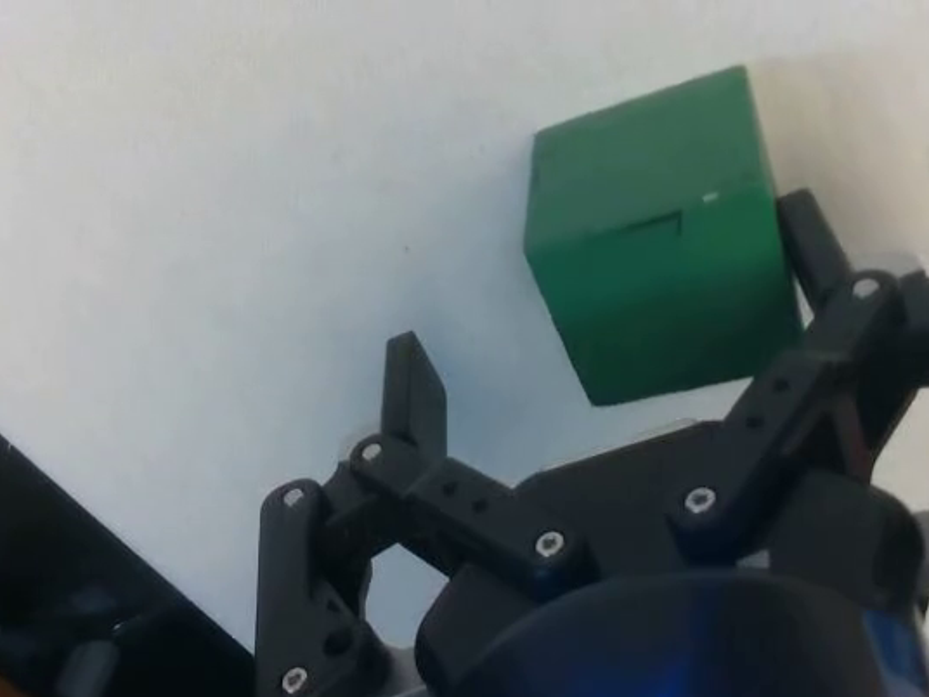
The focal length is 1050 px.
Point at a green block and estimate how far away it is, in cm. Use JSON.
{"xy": [661, 234], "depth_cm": 21.5}
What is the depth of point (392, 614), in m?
0.406
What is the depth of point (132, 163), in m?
0.279
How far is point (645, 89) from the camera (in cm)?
24.5
